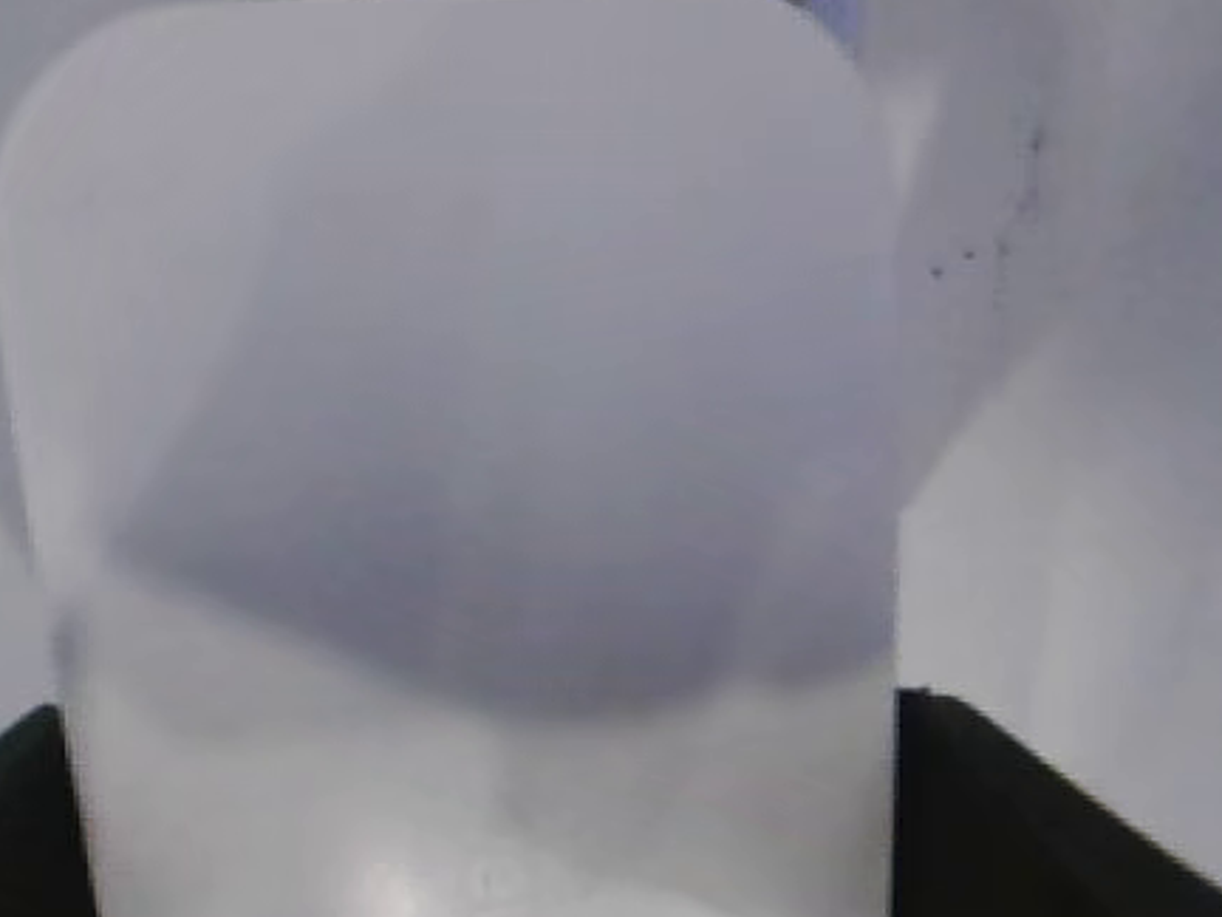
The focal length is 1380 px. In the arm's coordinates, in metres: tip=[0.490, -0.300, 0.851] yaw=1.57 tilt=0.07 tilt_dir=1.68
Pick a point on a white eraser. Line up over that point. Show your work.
White eraser: pixel (454, 434)
Going straight down, the gripper lands at: (488, 785)
Error right in the image ~ -0.003 m
Error up in the image ~ 0.036 m
Image right, in the arm's axes = (cos(yaw), sin(yaw)) = (cos(1.57), sin(1.57)) = (0.001, 1.000)
Image up, in the arm's axes = (-sin(yaw), cos(yaw)) = (-1.000, 0.001)
Move = error right * image right + error up * image up = -0.003 * (0.001, 1.000) + 0.036 * (-1.000, 0.001) = (-0.036, -0.003) m
New position = tip + move = (0.490, -0.300) + (-0.036, -0.003) = (0.454, -0.303) m
Length of the move = sqrt((-0.036)**2 + (-0.003)**2) = 0.036 m
Lined up already (within 0.02 m)? 0.036 >= 0.02, so no
